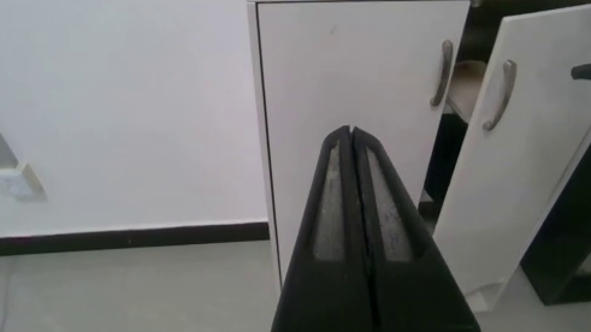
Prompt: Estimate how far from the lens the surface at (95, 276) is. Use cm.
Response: around 117.8 centimetres

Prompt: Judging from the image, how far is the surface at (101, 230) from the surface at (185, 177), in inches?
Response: around 13.4 inches

